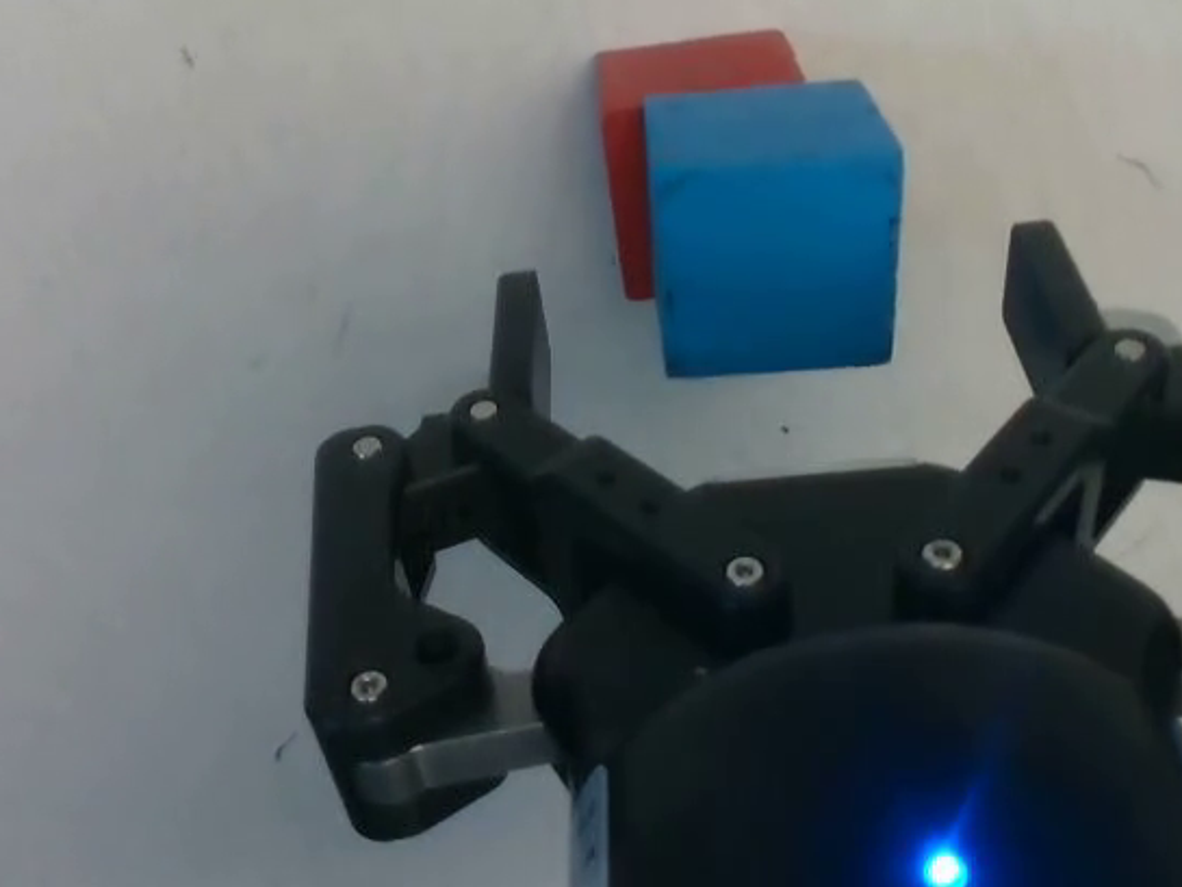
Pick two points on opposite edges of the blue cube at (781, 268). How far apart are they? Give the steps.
Physical span ≈ 5.8 cm
Edges: (770, 88), (788, 369)
Span in the image = √((788 - 770)² + (369 - 88)²) = 282 px
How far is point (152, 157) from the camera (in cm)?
35.7
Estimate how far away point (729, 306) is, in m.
0.256
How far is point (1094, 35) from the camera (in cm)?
34.4
